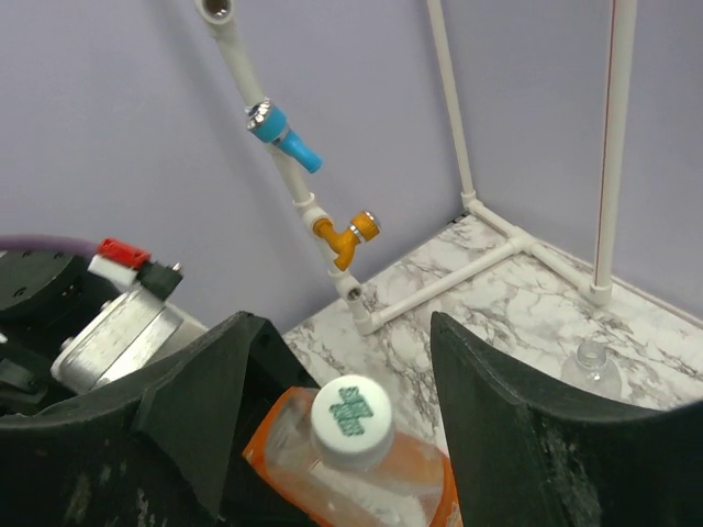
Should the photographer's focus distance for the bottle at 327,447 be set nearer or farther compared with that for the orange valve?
nearer

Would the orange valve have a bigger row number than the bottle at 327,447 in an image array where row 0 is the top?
no

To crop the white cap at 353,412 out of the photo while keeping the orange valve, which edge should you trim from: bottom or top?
bottom

